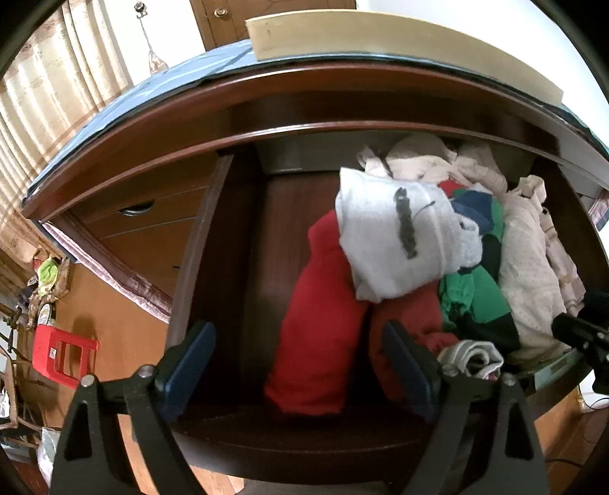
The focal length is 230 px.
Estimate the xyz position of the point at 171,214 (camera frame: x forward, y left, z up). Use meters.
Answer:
(0.270, 0.166, 0.061)

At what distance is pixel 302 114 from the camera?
13.5 cm

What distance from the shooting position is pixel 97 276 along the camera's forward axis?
365 mm

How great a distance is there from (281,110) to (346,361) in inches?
6.28

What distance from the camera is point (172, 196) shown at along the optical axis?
242 millimetres

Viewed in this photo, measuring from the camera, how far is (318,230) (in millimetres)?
179

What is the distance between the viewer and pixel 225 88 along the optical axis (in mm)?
107

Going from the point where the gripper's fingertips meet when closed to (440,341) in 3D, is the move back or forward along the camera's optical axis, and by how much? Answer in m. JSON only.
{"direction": "back", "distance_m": 0.030}

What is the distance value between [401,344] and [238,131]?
6.60 inches

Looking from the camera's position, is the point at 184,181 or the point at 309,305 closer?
the point at 309,305

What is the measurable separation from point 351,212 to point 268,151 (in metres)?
0.17

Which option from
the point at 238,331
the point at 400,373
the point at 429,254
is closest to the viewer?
the point at 400,373

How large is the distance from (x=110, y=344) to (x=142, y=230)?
3.476 feet

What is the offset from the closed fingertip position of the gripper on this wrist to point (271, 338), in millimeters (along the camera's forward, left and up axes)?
(40, 20, -24)

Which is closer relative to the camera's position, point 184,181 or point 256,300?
point 256,300

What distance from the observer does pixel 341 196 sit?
13.4 cm

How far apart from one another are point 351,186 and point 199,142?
0.12 m

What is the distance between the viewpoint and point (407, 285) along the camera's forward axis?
0.391 feet

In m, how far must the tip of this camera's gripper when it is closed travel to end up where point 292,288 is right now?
0.06

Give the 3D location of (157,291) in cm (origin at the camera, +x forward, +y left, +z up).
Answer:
(55.1, 38.2, -8.4)

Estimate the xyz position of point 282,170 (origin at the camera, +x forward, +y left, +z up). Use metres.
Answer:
(0.261, 0.017, 0.107)

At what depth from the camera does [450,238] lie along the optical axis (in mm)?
109

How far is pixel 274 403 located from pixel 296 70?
18.7 cm

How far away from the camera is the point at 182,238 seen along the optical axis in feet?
1.04

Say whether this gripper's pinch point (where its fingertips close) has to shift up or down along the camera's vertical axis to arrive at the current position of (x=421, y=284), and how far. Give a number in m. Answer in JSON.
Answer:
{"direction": "up", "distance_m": 0.021}

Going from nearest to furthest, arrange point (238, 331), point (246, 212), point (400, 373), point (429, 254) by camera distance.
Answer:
point (400, 373)
point (429, 254)
point (238, 331)
point (246, 212)

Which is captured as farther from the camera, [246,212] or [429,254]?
[246,212]
